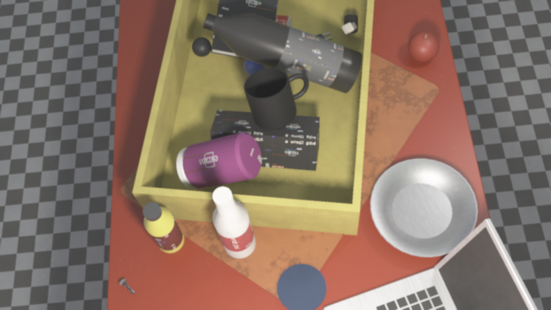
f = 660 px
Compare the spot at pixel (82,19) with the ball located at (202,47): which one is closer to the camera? the ball located at (202,47)
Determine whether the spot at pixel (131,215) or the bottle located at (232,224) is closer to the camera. the bottle located at (232,224)
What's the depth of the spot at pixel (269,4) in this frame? 4.5 feet
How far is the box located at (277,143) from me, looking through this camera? 4.0 feet
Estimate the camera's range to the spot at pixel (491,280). 3.4 feet
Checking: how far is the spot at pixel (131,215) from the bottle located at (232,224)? 0.9 feet
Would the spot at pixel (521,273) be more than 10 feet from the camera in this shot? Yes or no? no
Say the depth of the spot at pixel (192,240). 4.1 feet
